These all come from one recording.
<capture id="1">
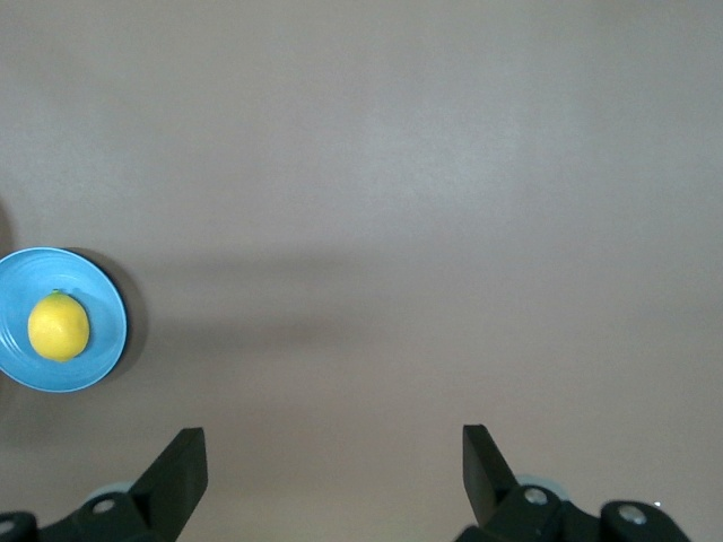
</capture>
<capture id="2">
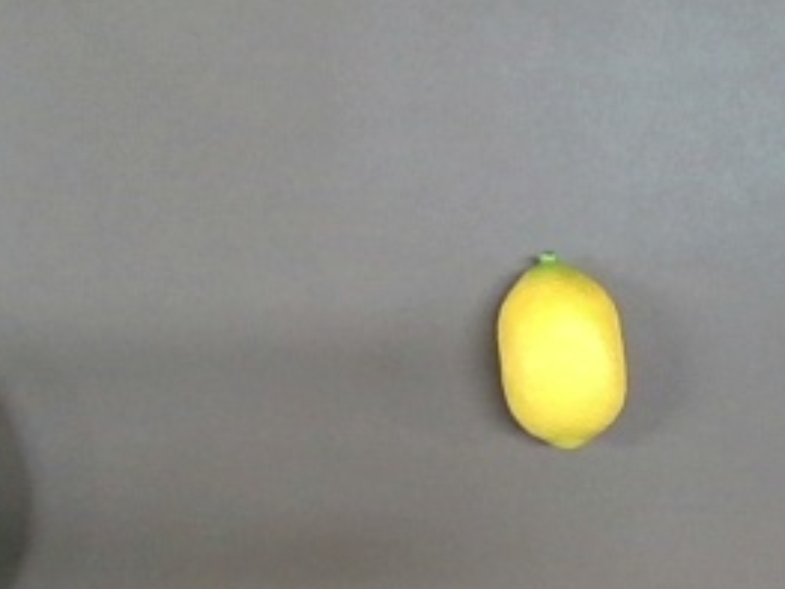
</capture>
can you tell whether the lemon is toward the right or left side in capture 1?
left
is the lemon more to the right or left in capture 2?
right
